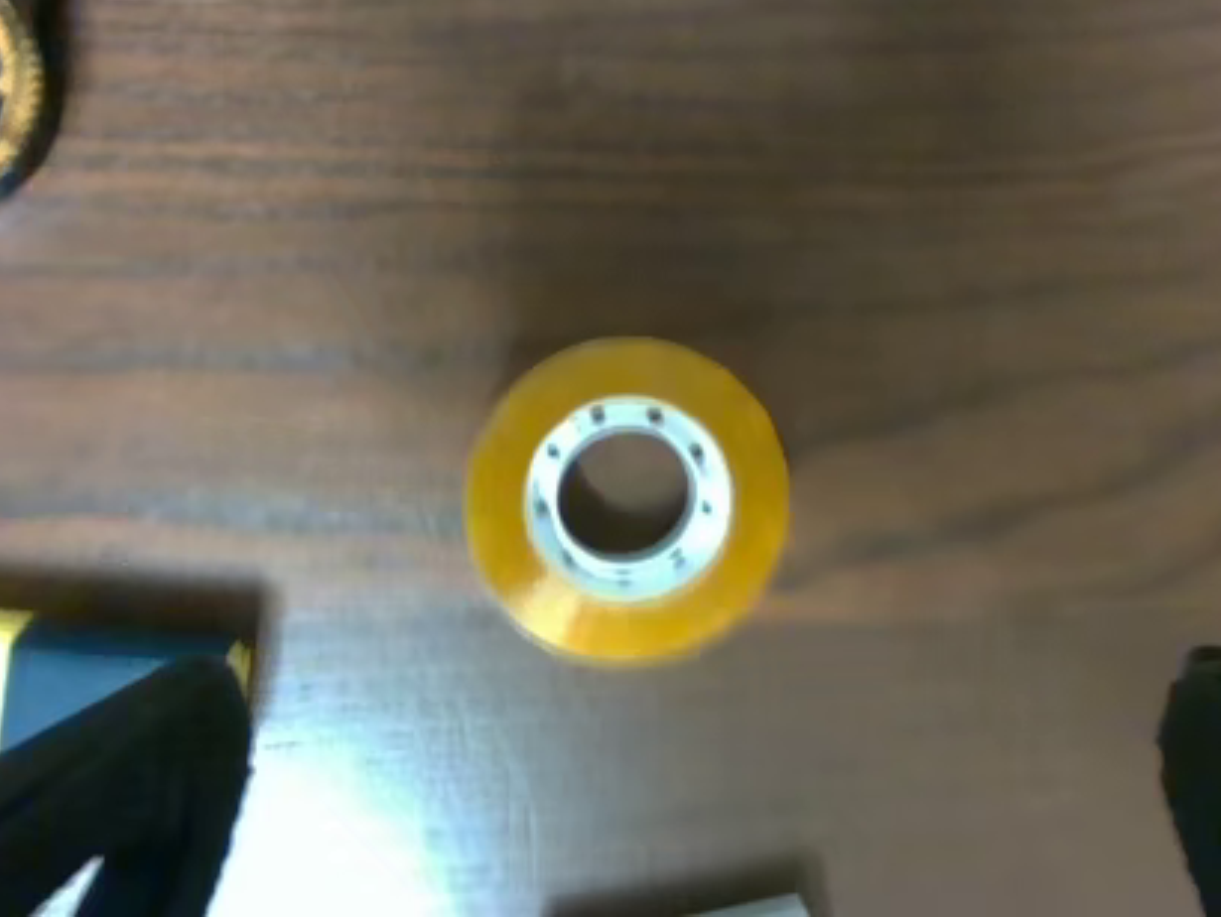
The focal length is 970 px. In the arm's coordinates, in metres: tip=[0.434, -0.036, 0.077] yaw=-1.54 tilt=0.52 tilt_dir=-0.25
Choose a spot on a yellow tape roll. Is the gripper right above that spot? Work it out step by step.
Yellow tape roll: pixel (635, 605)
Spot straight below the gripper: (626, 611)
Offset right in the picture ≈ 0.002 m
Offset up in the picture ≈ 0.001 m
Picture right, in the arm's axes = (cos(yaw), sin(yaw)) = (cos(-1.54), sin(-1.54)) = (0.031, -1.000)
Picture up, in the arm's axes = (-sin(yaw), cos(yaw)) = (1.000, 0.031)
Move = offset right × picture right + offset up × picture up = 0.002 × (0.031, -1.000) + 0.001 × (1.000, 0.031) = (0.001, -0.002) m
New position = tip + move = (0.434, -0.036) + (0.001, -0.002) = (0.435, -0.038) m
Length of the move = √(0.001² + (-0.002)²) = 0.002 m
Lined up (within 0.02 m)? 0.002 < 0.02, so yes
